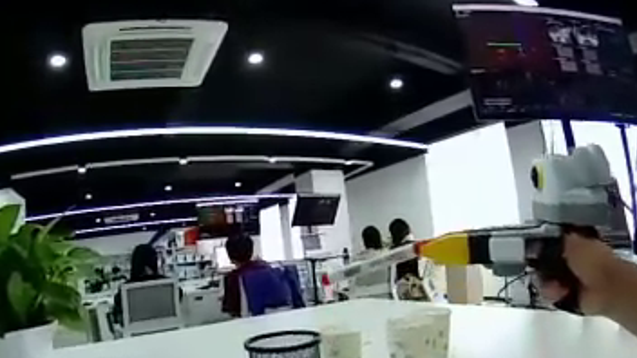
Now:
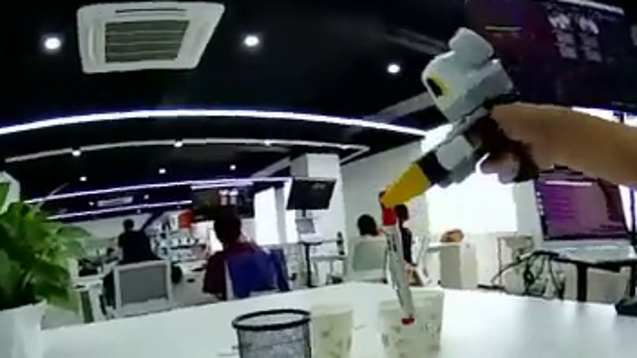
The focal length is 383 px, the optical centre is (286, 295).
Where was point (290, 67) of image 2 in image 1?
[293, 84]
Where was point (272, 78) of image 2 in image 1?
[275, 95]
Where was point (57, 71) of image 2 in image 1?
[63, 88]
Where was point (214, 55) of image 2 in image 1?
[218, 72]
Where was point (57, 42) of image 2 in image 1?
[62, 59]
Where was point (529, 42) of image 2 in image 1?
[529, 57]
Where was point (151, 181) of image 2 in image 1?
[156, 198]
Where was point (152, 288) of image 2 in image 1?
[161, 306]
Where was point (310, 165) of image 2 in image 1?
[315, 181]
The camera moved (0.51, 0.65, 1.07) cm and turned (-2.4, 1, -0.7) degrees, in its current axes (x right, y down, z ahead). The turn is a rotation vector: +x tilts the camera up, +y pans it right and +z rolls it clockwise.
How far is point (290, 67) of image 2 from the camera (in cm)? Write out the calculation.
Match in image 1: (293, 84)
Lens distortion: too large to triangulate
Depth ≈ 361.7 cm
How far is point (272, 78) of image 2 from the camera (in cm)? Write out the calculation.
Match in image 1: (275, 95)
Lens distortion: too large to triangulate
Depth ≈ 385.0 cm
